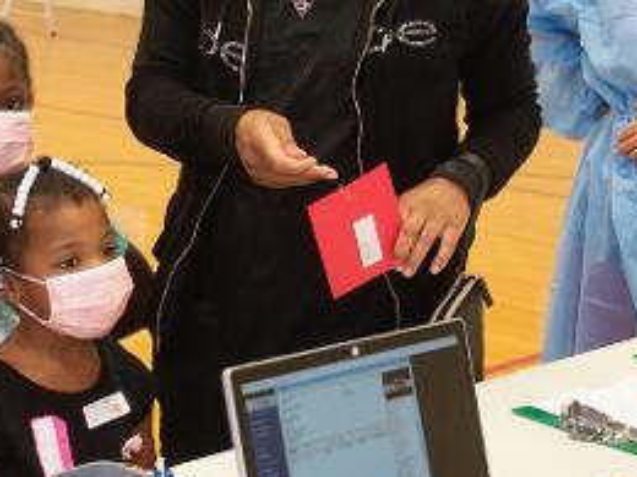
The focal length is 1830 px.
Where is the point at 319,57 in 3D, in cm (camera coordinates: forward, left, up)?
(255, 0, 25)

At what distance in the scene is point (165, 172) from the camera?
25.5 ft

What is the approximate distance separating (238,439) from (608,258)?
1.70m

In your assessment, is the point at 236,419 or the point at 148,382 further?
the point at 148,382

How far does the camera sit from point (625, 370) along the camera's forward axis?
2.92 m

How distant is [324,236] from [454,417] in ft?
1.73

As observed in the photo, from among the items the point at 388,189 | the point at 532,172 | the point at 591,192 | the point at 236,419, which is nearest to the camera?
the point at 236,419

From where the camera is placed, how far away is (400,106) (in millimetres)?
2597

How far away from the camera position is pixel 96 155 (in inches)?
318

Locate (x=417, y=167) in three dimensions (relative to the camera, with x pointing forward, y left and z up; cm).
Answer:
(264, -14, 10)

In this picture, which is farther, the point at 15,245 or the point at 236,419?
the point at 15,245

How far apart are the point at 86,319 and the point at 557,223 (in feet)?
16.4

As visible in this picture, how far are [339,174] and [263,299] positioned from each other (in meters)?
0.21

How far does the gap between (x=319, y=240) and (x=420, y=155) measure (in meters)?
0.24

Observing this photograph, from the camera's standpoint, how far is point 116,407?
99.5 inches

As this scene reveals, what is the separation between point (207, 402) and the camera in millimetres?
2681

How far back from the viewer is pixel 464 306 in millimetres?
2666

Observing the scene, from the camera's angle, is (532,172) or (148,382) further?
(532,172)

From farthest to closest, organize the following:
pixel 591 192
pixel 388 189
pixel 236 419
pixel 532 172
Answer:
pixel 532 172 > pixel 591 192 > pixel 388 189 > pixel 236 419

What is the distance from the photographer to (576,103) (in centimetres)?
348

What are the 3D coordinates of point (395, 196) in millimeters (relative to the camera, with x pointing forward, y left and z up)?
(2548, -107, 58)

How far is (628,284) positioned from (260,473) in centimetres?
169

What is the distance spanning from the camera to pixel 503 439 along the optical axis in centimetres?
254
